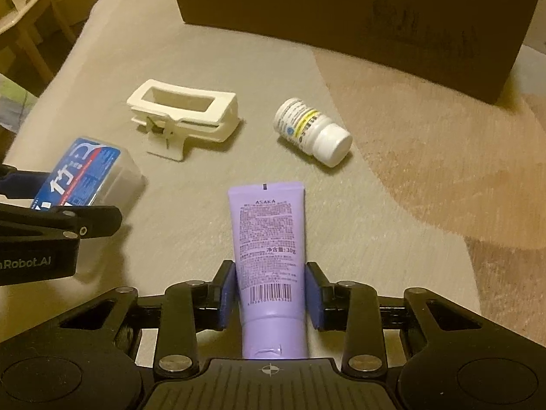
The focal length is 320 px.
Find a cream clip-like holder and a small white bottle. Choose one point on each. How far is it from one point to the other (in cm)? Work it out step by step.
Cream clip-like holder: at (173, 114), depth ≈ 20.8 cm
Small white bottle: at (315, 133), depth ≈ 19.0 cm
Difference across the image ≈ 9.4 cm
Depth difference = 20.8 − 19.0 = 1.8 cm
Distance = √(difference across the image² + depth difference²) = √(9.4² + 1.8²) = 9.6 cm
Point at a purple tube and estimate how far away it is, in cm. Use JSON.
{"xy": [269, 212], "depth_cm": 15.3}
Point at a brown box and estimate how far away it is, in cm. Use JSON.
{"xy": [447, 16], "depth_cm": 18.6}
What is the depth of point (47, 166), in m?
0.241
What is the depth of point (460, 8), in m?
0.175
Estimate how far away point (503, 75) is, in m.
0.195
